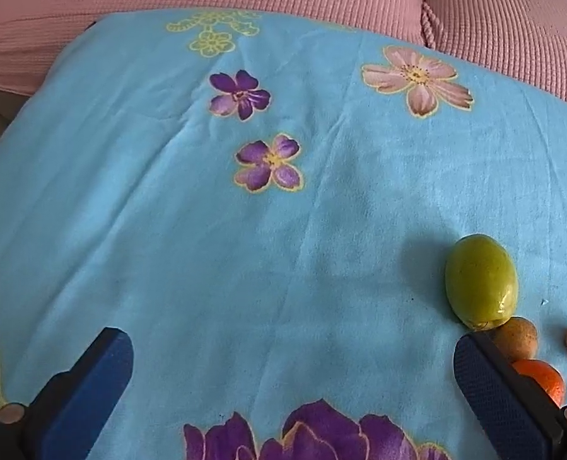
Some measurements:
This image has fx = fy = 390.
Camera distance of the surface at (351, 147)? That's 232 mm.
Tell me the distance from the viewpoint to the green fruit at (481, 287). The camera is 168 mm from the green fruit at (481, 287).
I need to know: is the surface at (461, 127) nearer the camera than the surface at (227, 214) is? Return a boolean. false
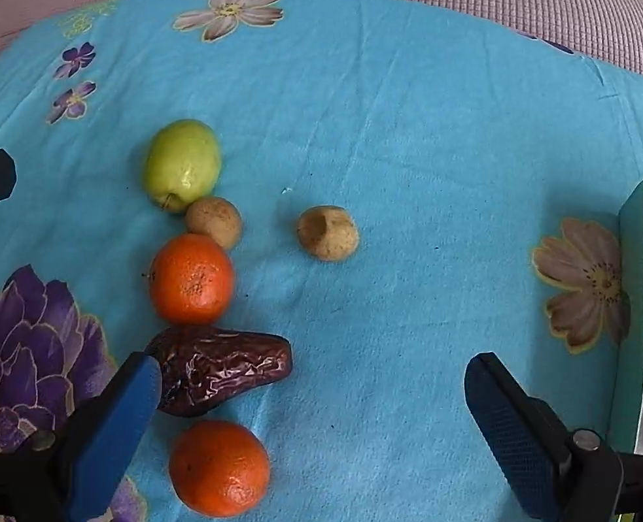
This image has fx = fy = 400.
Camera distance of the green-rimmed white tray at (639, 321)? That's 125 mm.
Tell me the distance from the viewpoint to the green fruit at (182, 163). The camera is 173 mm from the green fruit at (182, 163).
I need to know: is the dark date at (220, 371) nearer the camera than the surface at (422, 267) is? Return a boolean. true
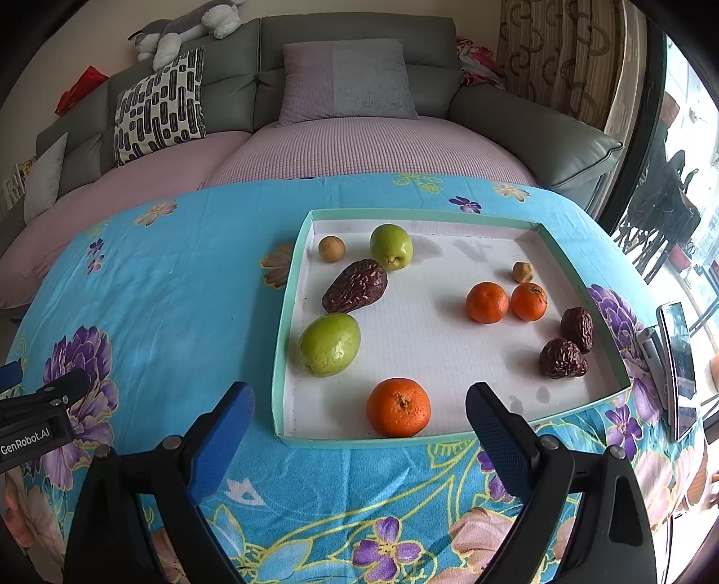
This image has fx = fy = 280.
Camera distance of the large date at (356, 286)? That's 213 mm.
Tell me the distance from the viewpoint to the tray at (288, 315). The camera is 201 mm from the tray at (288, 315).
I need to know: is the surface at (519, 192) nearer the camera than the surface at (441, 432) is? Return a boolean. false
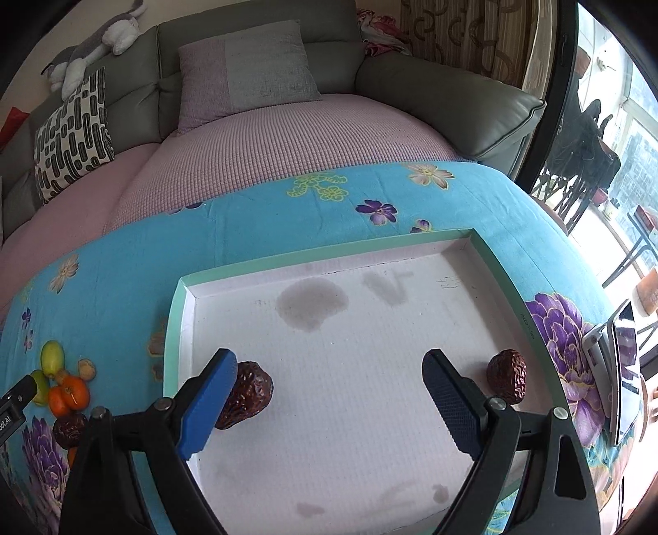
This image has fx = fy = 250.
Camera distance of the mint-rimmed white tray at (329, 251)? That's 215 mm.
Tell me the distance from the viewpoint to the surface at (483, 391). The camera is 161 mm from the surface at (483, 391).
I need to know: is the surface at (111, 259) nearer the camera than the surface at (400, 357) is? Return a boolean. false
